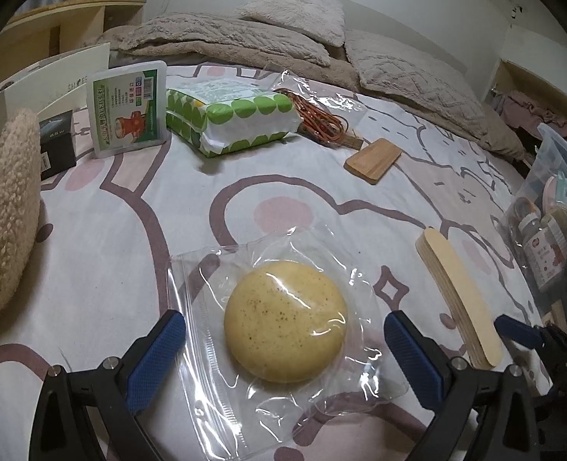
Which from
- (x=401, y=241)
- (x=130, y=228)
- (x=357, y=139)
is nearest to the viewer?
(x=130, y=228)

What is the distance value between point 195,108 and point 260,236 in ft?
0.476

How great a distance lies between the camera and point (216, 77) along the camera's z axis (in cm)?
44.9

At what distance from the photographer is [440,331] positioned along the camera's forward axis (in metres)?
0.126

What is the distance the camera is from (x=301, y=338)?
0.287 feet

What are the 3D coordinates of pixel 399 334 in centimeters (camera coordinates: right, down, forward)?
(5.2, 4.5, 8.8)

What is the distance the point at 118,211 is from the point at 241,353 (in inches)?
5.48

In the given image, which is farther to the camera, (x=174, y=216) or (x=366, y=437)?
(x=174, y=216)

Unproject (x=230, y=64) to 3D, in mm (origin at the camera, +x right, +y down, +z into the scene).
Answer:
(-151, -484, 550)

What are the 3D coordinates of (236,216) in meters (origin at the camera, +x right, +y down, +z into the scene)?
(-0.033, -0.010, 0.166)

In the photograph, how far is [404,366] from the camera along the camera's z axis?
8.0 cm

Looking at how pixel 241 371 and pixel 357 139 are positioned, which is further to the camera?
pixel 357 139

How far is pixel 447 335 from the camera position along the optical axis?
0.125 metres

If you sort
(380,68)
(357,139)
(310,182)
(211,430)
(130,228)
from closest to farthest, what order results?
(211,430), (130,228), (310,182), (357,139), (380,68)

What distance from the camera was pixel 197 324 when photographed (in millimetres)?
107

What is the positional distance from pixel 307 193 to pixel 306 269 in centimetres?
10.4

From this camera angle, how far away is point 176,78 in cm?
39.5

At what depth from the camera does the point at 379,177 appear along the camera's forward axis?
0.246 metres

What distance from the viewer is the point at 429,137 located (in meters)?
0.479

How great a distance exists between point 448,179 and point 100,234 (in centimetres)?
47.3

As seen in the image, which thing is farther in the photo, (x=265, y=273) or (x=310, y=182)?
(x=310, y=182)

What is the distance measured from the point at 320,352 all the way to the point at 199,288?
7.3 centimetres

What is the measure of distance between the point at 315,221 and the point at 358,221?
1.55 inches
